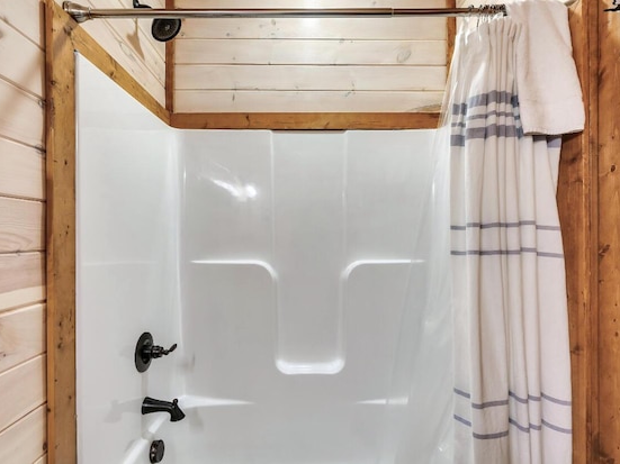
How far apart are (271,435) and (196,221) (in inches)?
40.5

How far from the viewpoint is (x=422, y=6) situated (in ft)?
5.24

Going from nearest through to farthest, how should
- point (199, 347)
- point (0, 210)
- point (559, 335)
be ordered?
point (0, 210) < point (559, 335) < point (199, 347)

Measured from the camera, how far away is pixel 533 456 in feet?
2.93

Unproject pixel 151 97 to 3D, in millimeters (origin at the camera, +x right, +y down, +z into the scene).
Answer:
(-651, -552, 1302)

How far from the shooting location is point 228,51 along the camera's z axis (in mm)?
1533

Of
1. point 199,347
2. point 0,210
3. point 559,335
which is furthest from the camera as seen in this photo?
point 199,347

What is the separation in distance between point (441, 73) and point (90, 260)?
1662 millimetres

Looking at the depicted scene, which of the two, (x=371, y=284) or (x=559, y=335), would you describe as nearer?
(x=559, y=335)

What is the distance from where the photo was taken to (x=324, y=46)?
60.9 inches

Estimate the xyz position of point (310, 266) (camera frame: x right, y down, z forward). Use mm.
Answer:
(-2, 164, 1509)

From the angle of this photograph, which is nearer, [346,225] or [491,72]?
[491,72]

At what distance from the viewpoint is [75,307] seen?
0.82m

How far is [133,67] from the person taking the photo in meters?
1.20

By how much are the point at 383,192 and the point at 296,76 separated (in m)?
0.69

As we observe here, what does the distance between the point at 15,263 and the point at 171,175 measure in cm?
86

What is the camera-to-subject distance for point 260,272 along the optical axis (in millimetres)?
1493

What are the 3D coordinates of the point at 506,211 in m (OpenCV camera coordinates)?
(0.55, -0.06, 0.91)

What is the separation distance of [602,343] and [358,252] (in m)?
0.87

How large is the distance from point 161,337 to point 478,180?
129 centimetres

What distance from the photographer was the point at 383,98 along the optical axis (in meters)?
1.56

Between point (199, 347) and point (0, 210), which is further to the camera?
point (199, 347)

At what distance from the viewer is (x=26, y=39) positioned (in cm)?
70
